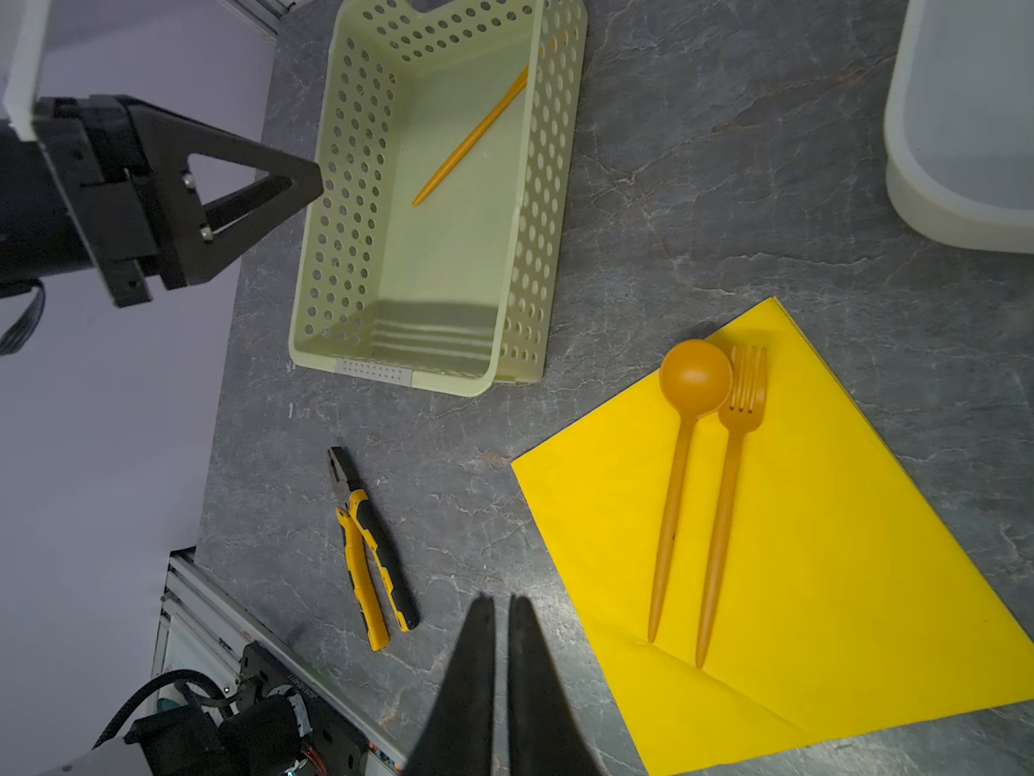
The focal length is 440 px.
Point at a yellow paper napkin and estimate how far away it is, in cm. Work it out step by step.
Location: (844, 571)
Edges: (615, 699), (915, 487)
Apparent size = sqrt((915 - 615)^2 + (699 - 487)^2) = 367 px
True size ≈ 20.5 cm
Depth = focal length * true size / apparent size = 440 * 20.5 / 367 = 24.6 cm
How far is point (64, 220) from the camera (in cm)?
17.9
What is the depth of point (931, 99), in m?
0.222
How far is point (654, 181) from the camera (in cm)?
29.8
